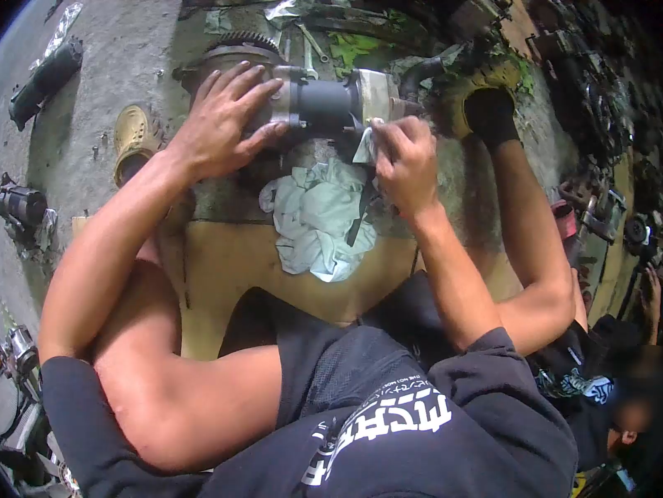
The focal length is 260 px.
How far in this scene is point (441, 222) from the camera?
31.0 centimetres

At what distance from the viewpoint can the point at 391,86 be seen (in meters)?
0.323

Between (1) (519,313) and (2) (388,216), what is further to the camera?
(2) (388,216)

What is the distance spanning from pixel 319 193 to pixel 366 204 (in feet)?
0.303

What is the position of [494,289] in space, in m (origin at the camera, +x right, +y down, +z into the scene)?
(0.431, 0.104, 0.569)

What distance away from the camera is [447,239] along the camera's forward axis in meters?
0.306

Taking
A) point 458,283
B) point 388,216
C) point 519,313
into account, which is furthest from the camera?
point 388,216

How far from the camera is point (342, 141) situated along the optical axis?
0.393 meters

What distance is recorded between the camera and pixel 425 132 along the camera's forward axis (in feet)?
0.950

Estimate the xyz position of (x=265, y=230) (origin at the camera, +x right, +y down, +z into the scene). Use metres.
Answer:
(-0.125, -0.034, 0.472)

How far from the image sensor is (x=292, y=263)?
47.1 cm

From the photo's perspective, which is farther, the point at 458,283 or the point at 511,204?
the point at 511,204

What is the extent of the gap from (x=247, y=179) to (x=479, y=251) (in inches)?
21.51

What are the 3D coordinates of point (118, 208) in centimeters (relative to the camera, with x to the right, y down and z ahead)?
(-19.8, -4.0, 17.5)

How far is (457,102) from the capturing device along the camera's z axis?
36.9 centimetres

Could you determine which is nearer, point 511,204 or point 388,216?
point 511,204

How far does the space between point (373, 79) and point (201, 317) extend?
56.9cm

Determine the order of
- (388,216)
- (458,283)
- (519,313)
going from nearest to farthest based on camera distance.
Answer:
(458,283), (519,313), (388,216)

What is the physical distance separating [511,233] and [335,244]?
331 millimetres

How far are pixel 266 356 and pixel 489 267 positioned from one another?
0.569m

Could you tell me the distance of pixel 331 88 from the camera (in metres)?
0.338

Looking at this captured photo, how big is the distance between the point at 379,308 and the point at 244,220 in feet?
1.053

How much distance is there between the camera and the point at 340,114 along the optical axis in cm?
36.6
